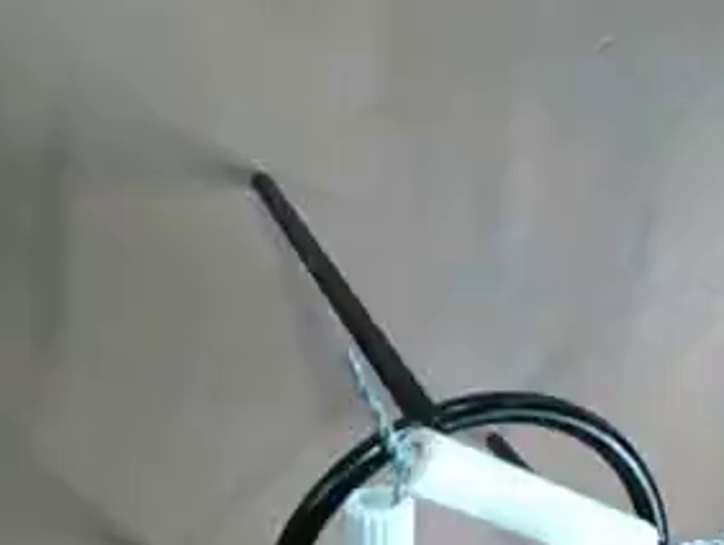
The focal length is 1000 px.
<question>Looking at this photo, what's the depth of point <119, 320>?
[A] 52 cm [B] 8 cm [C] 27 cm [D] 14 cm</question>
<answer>[C] 27 cm</answer>
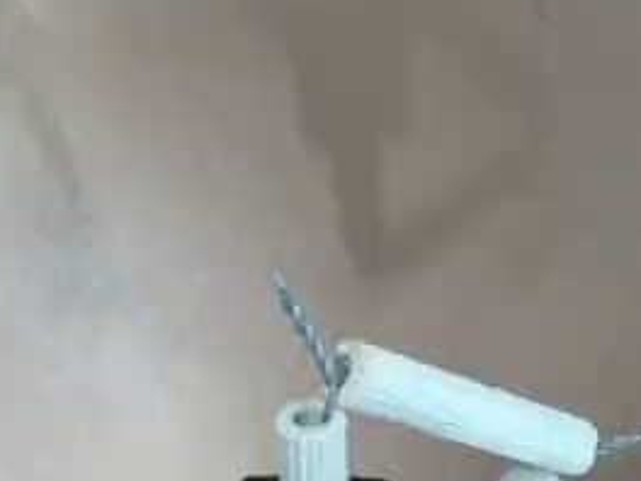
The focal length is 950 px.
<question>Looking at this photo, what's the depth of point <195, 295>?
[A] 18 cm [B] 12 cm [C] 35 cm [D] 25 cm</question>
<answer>[D] 25 cm</answer>
